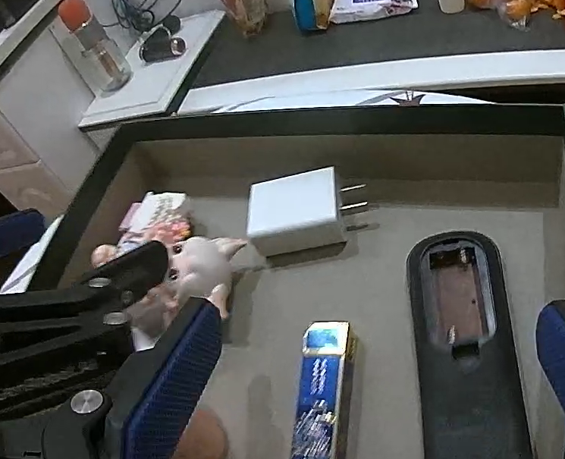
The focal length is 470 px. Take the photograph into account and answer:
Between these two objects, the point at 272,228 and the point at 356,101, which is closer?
the point at 272,228

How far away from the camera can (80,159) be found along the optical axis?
1101mm

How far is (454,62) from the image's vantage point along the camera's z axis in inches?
30.23

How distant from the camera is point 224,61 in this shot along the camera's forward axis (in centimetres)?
104.0

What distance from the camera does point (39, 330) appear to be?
12.4cm

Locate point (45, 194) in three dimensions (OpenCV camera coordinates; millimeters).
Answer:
(-621, -73, 1102)

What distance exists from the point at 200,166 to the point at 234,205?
37 millimetres

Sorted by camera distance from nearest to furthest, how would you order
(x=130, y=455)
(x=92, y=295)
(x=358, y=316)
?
1. (x=130, y=455)
2. (x=92, y=295)
3. (x=358, y=316)

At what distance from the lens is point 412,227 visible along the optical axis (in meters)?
0.24

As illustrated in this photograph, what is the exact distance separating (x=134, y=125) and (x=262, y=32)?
852 mm

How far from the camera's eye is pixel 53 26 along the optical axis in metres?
0.97

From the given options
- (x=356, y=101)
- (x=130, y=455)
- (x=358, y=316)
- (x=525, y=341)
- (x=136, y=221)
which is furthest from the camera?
(x=356, y=101)

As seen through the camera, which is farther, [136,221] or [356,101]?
[356,101]

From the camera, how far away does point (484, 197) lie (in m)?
0.23

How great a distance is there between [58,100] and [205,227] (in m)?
0.93

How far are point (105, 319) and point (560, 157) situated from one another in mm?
206

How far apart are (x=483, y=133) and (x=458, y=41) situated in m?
0.71

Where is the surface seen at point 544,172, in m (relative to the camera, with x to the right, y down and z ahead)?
(0.130, -0.027, 0.207)

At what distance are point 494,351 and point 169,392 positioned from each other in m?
0.14

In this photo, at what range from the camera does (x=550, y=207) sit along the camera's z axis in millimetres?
212

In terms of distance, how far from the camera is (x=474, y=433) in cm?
16.1

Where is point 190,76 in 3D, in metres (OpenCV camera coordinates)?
(-0.221, -0.344, 1.029)

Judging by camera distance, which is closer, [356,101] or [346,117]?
[346,117]
